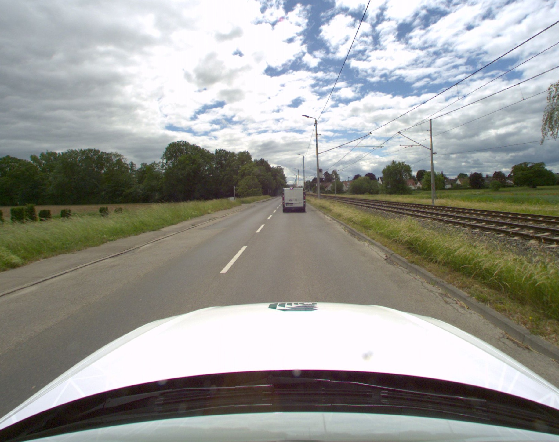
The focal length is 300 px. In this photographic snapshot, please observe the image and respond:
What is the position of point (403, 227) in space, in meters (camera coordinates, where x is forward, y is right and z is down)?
(7.14, 3.00, 0.15)

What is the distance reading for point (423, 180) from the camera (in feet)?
167

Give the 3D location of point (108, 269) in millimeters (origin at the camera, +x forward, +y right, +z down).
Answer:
(7101, -3921, 1084)

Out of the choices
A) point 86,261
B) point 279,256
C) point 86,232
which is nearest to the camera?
point 279,256

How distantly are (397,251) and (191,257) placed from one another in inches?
202

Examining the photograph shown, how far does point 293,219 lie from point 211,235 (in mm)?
6483

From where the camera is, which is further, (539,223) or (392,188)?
(392,188)

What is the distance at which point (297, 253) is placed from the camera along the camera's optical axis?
755cm

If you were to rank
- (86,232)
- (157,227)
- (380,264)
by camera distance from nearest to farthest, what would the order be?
(380,264) → (86,232) → (157,227)

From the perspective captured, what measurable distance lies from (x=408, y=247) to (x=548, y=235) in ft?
20.0

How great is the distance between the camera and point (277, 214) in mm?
21669

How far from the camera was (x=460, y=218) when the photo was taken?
15179 mm

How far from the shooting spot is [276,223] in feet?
50.3

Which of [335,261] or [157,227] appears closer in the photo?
[335,261]

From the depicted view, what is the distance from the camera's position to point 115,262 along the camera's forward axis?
25.2 ft

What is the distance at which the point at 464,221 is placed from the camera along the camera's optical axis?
14231mm

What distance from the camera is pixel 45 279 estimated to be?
20.8 ft

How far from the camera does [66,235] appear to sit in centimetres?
1012

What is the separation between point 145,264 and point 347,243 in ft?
18.1

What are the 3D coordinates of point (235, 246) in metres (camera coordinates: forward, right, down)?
(8.80, -1.26, 0.72)

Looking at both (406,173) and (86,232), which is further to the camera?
(406,173)

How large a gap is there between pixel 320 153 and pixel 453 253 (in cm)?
2499

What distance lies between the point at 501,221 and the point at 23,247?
16498 millimetres
